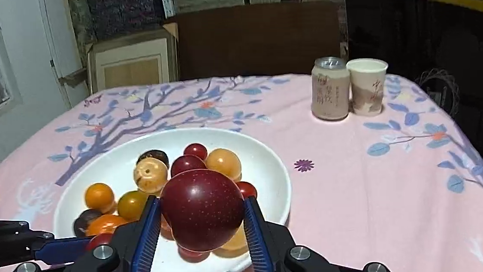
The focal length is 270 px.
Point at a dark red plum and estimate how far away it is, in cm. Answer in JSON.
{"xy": [202, 209], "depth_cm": 10.6}
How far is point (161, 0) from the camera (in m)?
1.368
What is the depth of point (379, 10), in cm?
86.2
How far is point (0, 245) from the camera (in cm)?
12.1
